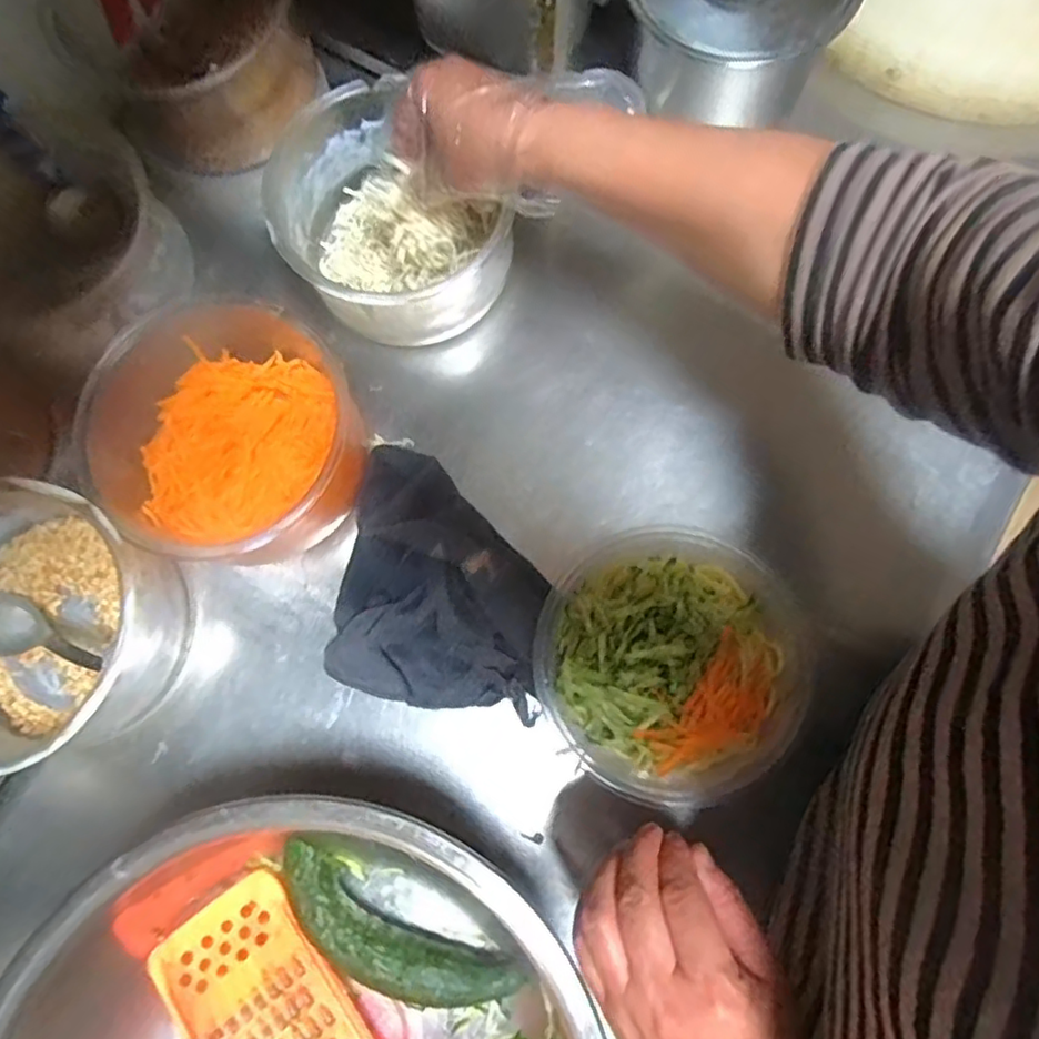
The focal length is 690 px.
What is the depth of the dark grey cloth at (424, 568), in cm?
48.5
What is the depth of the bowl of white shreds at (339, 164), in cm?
51.8
